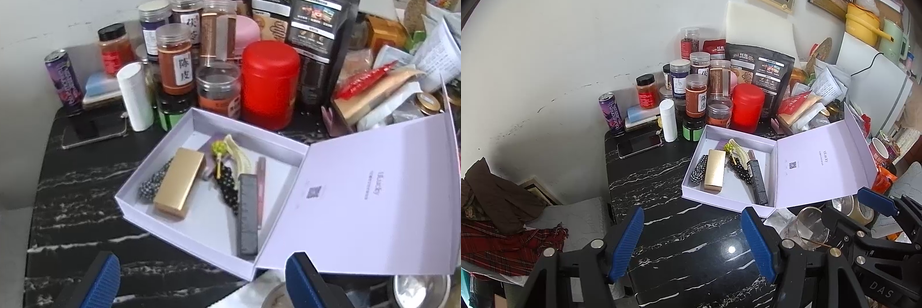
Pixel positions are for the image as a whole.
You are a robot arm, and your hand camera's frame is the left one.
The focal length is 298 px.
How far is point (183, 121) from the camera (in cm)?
51.3
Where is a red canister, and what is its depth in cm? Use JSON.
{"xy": [269, 83], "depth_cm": 46.6}
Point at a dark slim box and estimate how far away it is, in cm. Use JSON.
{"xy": [247, 216], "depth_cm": 40.1}
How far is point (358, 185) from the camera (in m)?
0.307
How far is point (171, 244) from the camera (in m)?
0.424
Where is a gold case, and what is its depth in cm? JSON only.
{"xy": [178, 183], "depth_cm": 43.4}
